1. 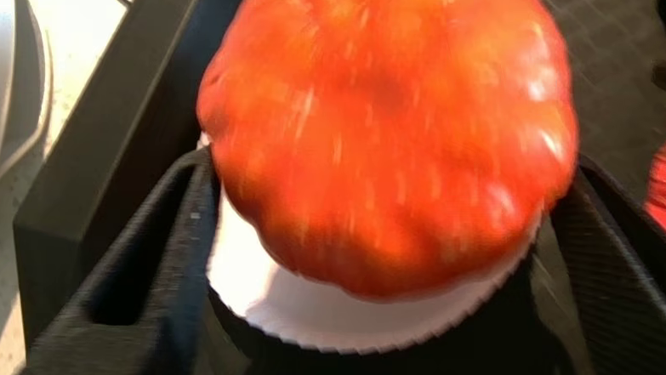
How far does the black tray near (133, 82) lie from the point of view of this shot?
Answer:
18.2 centimetres
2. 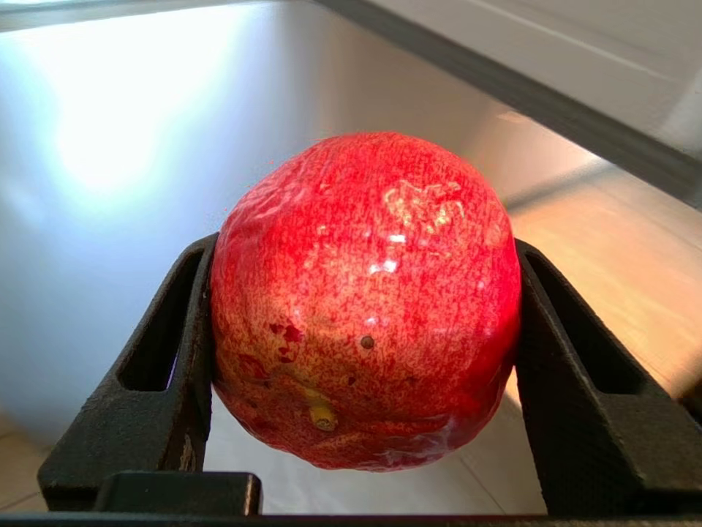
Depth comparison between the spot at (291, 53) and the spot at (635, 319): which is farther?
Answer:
The spot at (635, 319)
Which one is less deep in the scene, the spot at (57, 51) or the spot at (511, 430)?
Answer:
The spot at (57, 51)
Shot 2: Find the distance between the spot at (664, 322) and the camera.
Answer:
135.7 centimetres
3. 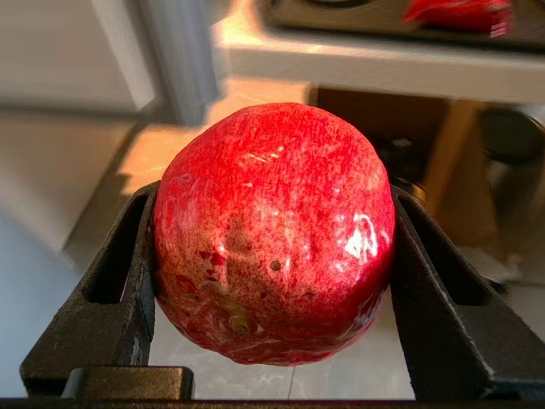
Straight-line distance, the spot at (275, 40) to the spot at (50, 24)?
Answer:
20.3 centimetres
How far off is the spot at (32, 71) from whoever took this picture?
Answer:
29.1 centimetres
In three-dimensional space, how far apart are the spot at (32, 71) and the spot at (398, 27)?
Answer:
32.9 centimetres
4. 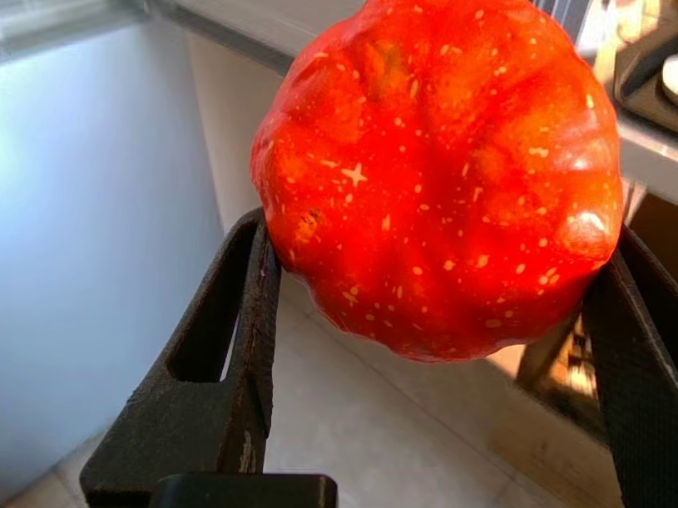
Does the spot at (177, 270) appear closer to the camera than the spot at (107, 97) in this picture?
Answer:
No
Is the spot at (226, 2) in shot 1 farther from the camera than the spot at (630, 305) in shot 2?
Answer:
No
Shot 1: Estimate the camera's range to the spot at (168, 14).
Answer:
19.3 centimetres
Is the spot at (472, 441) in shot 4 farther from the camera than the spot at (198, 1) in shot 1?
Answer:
Yes
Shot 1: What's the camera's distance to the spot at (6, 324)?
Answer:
18.7 centimetres
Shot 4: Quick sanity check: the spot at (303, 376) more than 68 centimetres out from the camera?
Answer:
Yes
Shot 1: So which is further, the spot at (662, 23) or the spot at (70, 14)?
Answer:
The spot at (70, 14)
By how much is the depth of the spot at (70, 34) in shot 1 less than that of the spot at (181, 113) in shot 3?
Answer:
9.7 centimetres
